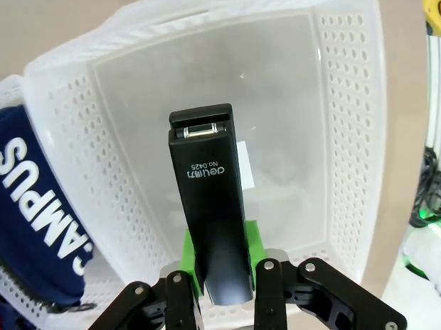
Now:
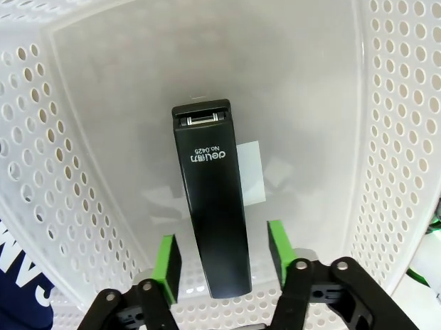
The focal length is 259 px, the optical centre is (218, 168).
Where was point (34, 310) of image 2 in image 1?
[70, 278]
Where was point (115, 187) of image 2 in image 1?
[141, 177]
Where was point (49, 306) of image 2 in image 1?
[83, 275]
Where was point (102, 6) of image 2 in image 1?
[131, 49]
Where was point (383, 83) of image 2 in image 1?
[335, 93]
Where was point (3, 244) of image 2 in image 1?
[49, 223]
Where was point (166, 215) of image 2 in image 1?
[179, 199]
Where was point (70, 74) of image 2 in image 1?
[110, 96]
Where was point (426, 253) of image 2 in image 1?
[423, 247]
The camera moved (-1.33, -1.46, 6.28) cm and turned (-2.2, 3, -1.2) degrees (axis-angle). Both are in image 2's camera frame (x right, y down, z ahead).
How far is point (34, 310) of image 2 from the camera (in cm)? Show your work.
Same point in image 1: (70, 278)
Lens distortion: too large to triangulate
Depth ≈ 14.1 cm
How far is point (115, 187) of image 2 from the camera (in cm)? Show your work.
Same point in image 1: (141, 177)
Lens distortion: too large to triangulate
Depth ≈ 16.6 cm
